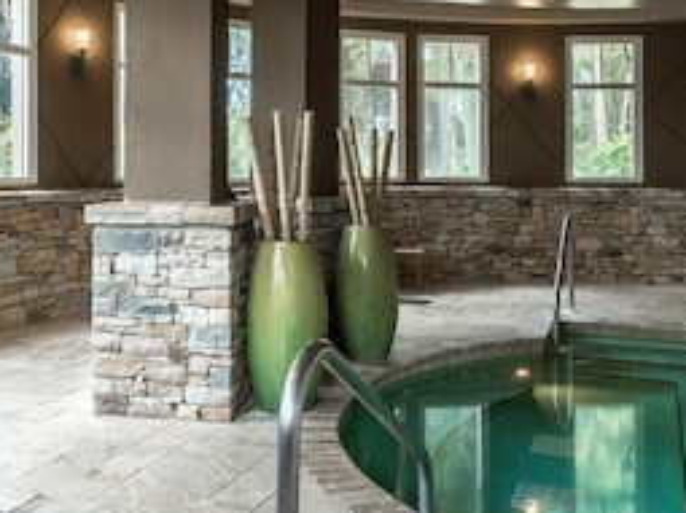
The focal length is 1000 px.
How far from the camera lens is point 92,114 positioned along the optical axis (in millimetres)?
8581

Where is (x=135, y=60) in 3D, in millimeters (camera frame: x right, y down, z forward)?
(-1056, -999, 4998)

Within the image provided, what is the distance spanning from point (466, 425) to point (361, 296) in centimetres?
101

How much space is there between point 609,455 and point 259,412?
5.52 ft

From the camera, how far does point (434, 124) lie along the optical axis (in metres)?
11.6

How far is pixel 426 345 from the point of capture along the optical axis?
6767 mm

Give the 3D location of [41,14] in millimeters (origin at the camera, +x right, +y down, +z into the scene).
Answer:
(-2495, -2011, 8045)

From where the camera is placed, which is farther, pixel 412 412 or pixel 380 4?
pixel 380 4

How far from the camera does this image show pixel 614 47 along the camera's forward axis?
1163 centimetres

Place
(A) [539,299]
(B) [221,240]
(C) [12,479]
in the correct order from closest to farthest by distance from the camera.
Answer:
(C) [12,479] → (B) [221,240] → (A) [539,299]

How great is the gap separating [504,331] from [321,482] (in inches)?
156

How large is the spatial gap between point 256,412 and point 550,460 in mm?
1418

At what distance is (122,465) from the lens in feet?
13.1

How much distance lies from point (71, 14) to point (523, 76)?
535 centimetres

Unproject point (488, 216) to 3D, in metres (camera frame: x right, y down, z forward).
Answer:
(1.55, -0.43, 11.32)

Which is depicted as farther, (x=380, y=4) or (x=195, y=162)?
(x=380, y=4)

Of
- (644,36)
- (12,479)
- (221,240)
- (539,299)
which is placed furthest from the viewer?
(644,36)

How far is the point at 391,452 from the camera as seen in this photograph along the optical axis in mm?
4914

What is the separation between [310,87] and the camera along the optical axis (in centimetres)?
653

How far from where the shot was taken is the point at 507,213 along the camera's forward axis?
37.2 feet

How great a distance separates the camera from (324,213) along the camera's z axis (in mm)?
6374

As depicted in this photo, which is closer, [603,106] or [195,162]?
[195,162]

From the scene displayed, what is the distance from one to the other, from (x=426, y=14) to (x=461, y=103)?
1178mm
